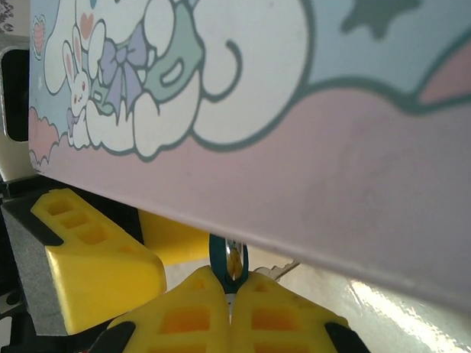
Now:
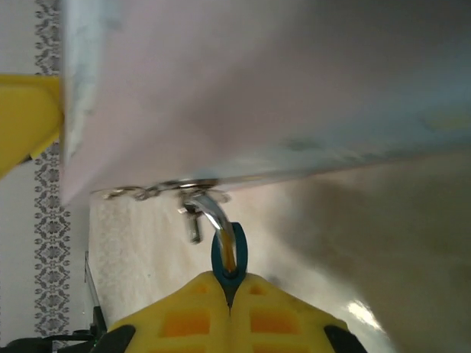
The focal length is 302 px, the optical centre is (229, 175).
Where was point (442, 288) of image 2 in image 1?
out of view
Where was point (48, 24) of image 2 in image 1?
out of view
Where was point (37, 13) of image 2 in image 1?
out of view
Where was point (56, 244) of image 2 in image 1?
hidden
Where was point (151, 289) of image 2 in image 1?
hidden
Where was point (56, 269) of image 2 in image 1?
hidden
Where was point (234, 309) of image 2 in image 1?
on the gripper
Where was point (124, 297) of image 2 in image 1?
hidden
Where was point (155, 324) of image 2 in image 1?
on the gripper
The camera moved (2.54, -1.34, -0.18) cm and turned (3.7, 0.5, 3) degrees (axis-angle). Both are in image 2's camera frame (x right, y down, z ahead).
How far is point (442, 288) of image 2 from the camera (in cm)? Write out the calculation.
Match in image 1: out of view, so can't triangulate
Depth by eye ≈ 7.2 cm
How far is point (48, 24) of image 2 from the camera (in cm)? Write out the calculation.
Match in image 1: out of view, so can't triangulate
Depth by eye ≈ 60.7 cm
